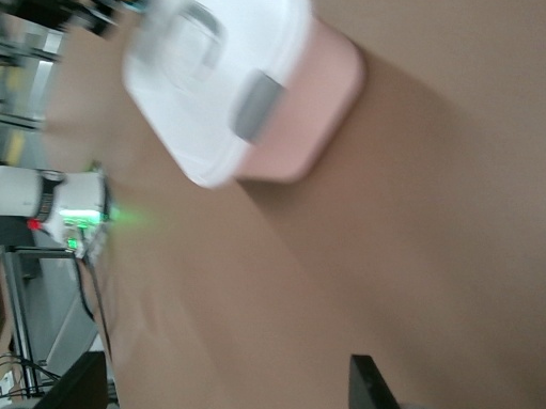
camera range to the box at (x=235, y=94) ... 424 mm
point (x=141, y=36) distance to camera ... 586 mm
farther object (point (x=432, y=281) | point (x=352, y=158)) ... point (x=352, y=158)
z offset point (x=314, y=144) from point (x=436, y=374) ... 109 mm
